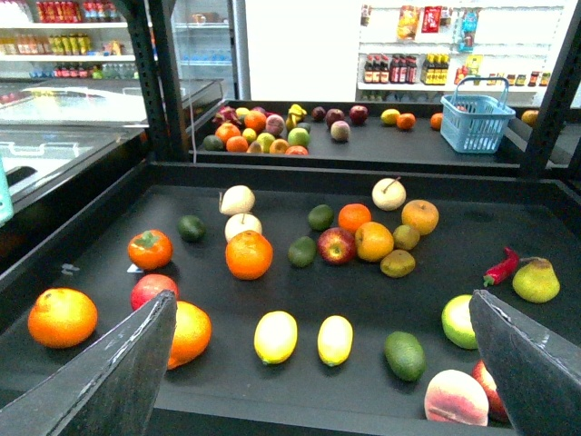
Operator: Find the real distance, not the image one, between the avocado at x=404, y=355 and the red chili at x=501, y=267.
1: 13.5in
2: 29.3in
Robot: 1: 13.5in
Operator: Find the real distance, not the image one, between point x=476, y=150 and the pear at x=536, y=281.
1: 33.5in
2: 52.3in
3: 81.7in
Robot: 1: 33.5in
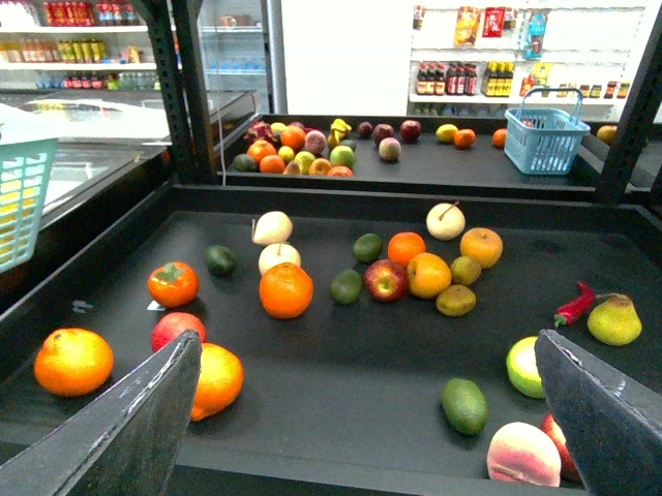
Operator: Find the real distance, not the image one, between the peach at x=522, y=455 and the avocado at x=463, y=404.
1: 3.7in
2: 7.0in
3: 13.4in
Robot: 1: 3.7in
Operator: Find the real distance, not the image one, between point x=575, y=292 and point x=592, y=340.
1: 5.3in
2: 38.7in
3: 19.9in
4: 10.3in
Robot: 1: 5.3in
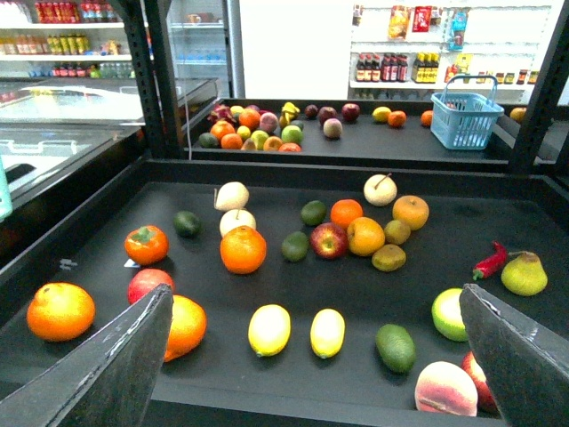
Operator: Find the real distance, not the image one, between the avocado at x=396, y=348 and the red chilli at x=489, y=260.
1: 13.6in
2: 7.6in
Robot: 1: 13.6in
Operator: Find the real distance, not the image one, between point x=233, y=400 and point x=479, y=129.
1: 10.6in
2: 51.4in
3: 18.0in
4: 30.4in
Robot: 2: 51.4in
